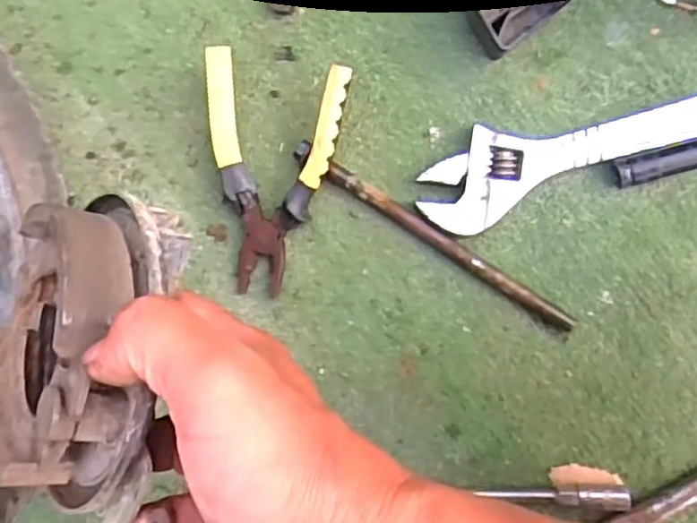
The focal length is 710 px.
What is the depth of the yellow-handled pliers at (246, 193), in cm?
50.6
